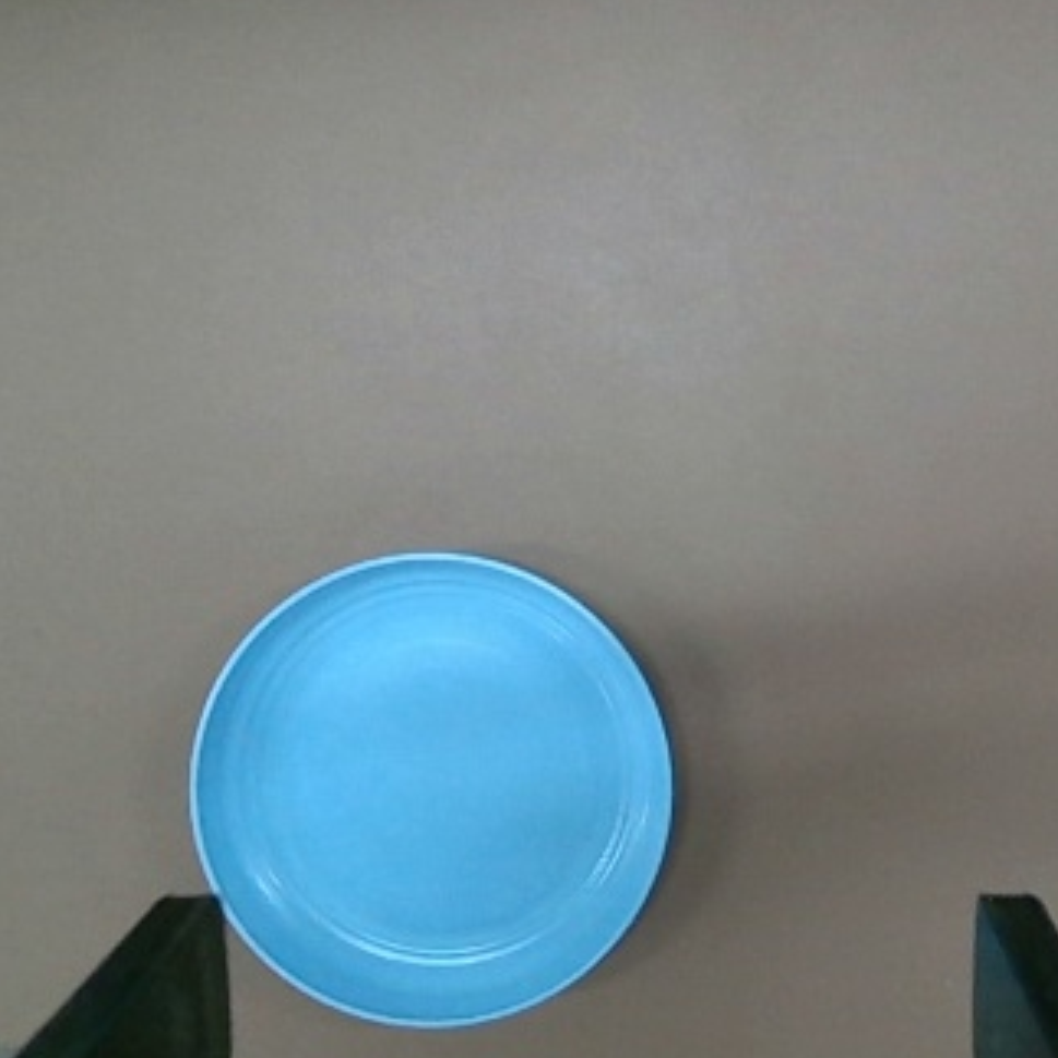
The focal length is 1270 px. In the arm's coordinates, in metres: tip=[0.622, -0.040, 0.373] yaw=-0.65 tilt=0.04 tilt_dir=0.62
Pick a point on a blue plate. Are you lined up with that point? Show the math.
Blue plate: pixel (430, 748)
Spot straight below the gripper: (651, 547)
Gap right in the picture ≈ -0.095 m
Gap up in the picture ≈ -0.083 m
Picture right, in the arm's axes = (cos(yaw), sin(yaw)) = (cos(-0.65), sin(-0.65)) = (0.796, -0.605)
Picture up, in the arm's axes = (-sin(yaw), cos(yaw)) = (0.605, 0.796)
Move = gap right × picture right + gap up × picture up = -0.095 × (0.796, -0.605) + (-0.083) × (0.605, 0.796) = (-0.126, -0.009) m
Goal = tip + move = (0.622, -0.040) + (-0.126, -0.009) = (0.496, -0.049) m
Distance to move = √((-0.126)² + (-0.009)²) = 0.126 m
Lined up (within 0.02 m)? 0.126 ≥ 0.02, so no
